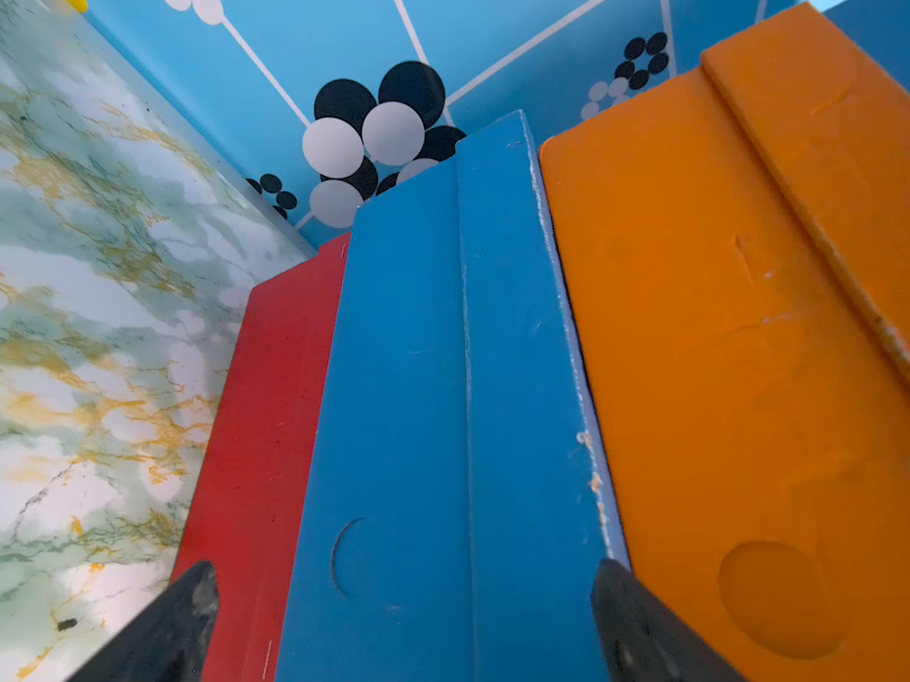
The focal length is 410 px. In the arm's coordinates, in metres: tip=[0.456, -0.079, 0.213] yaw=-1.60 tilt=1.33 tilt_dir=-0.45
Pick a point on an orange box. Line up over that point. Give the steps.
Orange box: at (762, 198)
Where the gripper would land: (7, 621)
Gap right in the picture ~ 0.060 m
Gap up in the picture ~ 0.116 m
Picture right, in the arm's axes = (cos(yaw), sin(yaw)) = (cos(-1.60), sin(-1.60)) = (-0.029, -1.000)
Picture up, in the arm's axes = (-sin(yaw), cos(yaw)) = (1.000, -0.029)
Move = gap right * picture right + gap up * picture up = 0.060 * (-0.029, -1.000) + 0.116 * (1.000, -0.029) = (0.114, -0.063) m
Goal = tip + move = (0.456, -0.079) + (0.114, -0.063) = (0.570, -0.142) m
Distance to move = sqrt(0.114**2 + (-0.063)**2) = 0.130 m
Already lined up (within 0.02 m)? 0.130 >= 0.02, so no
